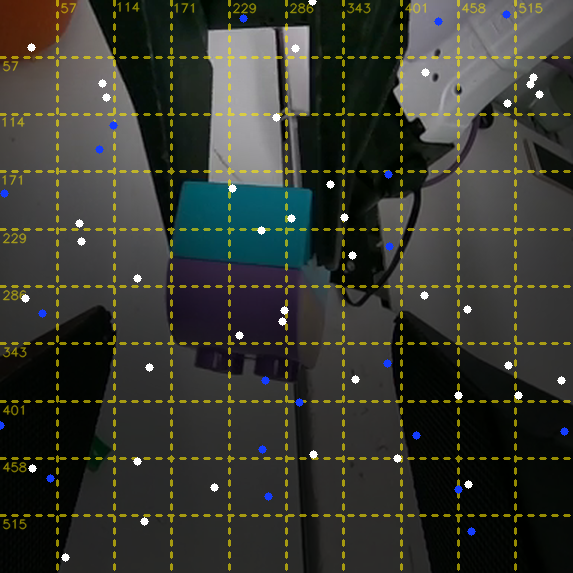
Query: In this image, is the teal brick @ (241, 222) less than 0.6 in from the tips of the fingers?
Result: no
